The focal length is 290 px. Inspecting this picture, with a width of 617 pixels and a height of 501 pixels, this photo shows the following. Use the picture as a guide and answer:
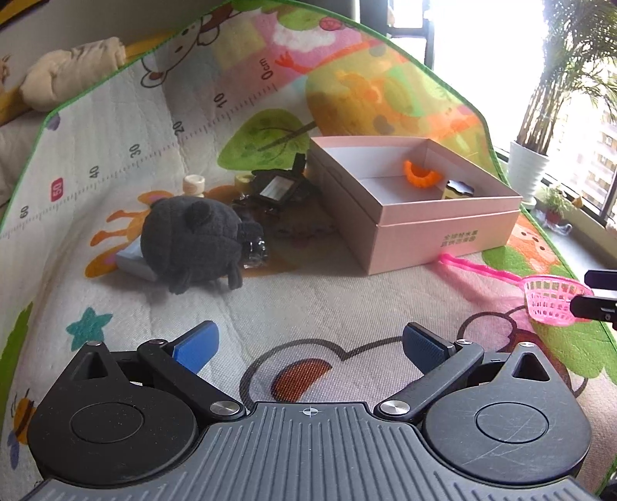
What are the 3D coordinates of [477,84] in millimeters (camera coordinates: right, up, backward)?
(1572, 1580, -2011)

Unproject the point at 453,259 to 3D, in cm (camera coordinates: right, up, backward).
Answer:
(14.2, -0.6, -26.0)

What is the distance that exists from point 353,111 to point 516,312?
397 millimetres

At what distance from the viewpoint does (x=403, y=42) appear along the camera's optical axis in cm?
240.9

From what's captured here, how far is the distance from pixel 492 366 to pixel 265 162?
1.460 ft

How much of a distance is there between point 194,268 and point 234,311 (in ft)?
0.147

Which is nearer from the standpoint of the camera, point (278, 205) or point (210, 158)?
point (278, 205)

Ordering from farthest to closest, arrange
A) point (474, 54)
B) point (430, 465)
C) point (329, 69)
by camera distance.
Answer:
point (474, 54)
point (329, 69)
point (430, 465)

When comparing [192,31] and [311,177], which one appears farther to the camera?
[192,31]

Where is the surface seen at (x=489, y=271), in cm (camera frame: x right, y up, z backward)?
(18.3, -1.8, -25.1)

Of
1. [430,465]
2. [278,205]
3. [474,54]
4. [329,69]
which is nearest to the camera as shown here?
[430,465]

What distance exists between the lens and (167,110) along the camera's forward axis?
19.37 inches

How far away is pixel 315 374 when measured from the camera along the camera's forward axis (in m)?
0.175

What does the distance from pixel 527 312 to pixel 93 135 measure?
2.620 feet

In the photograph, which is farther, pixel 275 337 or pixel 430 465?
pixel 275 337

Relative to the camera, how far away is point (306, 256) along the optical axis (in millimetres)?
269

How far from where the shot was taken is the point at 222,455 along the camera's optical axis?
4.5cm

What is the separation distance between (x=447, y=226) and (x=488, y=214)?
0.058m

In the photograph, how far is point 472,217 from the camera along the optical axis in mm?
241

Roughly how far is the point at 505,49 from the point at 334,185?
2.714 m

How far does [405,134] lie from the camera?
18.19 inches

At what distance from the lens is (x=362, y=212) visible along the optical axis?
0.238m

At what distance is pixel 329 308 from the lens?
221 mm
